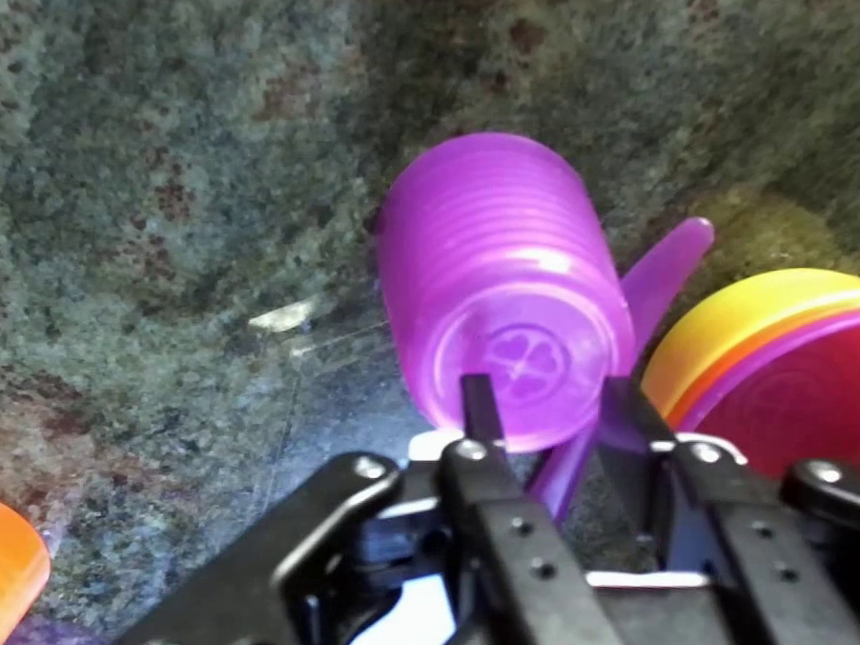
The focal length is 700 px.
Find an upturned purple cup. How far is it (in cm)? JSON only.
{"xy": [494, 214], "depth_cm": 17.3}
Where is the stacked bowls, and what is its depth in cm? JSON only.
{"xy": [844, 392], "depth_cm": 25.7}
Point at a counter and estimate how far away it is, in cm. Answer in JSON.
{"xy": [168, 286], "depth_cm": 24.7}
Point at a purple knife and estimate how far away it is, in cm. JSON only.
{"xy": [661, 275], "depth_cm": 25.0}
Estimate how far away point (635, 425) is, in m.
0.145
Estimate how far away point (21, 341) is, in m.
0.257
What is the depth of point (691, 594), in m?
0.094
